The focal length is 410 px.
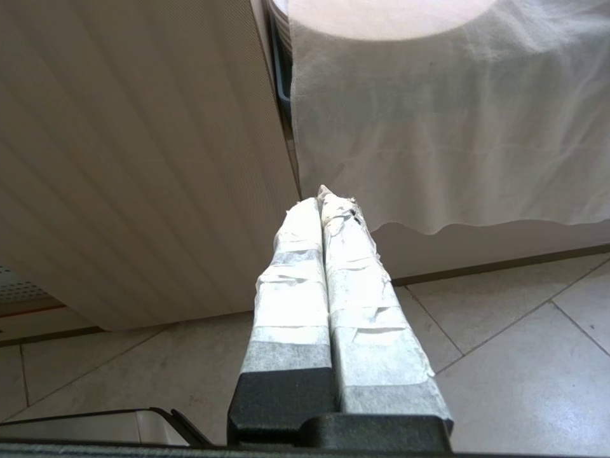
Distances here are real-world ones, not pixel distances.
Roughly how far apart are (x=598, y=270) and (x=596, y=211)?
21.6cm

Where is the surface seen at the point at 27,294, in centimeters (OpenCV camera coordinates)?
(-52.0, 12.3, 72.8)

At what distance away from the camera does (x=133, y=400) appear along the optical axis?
70.0cm

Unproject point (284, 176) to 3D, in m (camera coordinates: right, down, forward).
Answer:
(-0.023, -0.056, 0.434)

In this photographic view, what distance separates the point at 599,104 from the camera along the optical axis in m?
0.42

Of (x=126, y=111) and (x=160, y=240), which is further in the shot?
(x=160, y=240)

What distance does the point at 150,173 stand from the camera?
1.342 ft

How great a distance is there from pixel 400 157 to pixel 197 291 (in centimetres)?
37.6

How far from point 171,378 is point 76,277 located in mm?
260

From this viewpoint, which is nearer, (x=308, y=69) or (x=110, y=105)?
(x=110, y=105)

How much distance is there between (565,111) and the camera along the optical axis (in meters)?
0.42

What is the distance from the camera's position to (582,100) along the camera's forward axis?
1.344 ft

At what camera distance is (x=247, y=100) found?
1.141 ft

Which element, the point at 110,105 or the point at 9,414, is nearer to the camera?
the point at 110,105

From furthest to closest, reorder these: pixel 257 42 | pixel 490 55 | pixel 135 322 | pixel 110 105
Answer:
1. pixel 135 322
2. pixel 490 55
3. pixel 110 105
4. pixel 257 42

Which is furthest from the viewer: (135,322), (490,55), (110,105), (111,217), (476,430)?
(135,322)

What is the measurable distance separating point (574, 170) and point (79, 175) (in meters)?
0.55

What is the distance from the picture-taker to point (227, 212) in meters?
0.48

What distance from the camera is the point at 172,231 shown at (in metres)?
0.50

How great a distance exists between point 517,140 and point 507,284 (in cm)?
35.1

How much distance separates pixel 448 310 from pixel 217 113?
528 mm

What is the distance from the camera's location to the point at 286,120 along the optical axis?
1.294 ft

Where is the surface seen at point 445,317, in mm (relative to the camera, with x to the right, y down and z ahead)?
(236, 150, 693)
